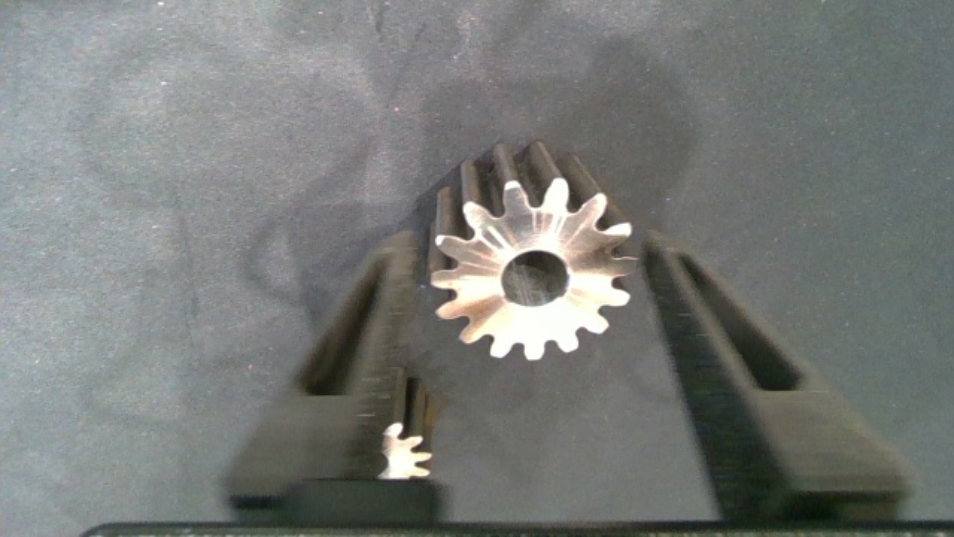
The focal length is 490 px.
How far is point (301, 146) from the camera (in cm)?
12.6
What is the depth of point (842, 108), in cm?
13.0
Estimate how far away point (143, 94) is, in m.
0.117
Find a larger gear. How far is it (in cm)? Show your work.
Position in the image: (547, 233)
Endpoints: (431, 276), (634, 262)
Size in the image = √((634 − 431)² + (276 − 262)²) = 203 px
Physical size ≈ 4.5 cm
Distance = focal length × physical size ÷ size in the image = 490 × 4.5 ÷ 203 = 10.9 cm
